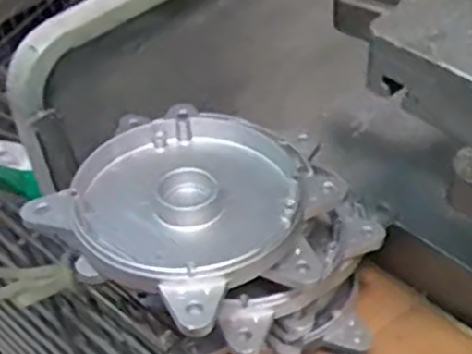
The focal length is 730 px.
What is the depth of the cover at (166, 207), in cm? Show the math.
Endpoints: (85, 277), (247, 120)
Physical span ≈ 14.1 cm
Span in pixels = √((247 - 85)² + (277 - 120)²) = 226 px
Distance from the camera = focal length · physical span / span in pixels = 730 · 14.1 / 226 = 45.5 cm
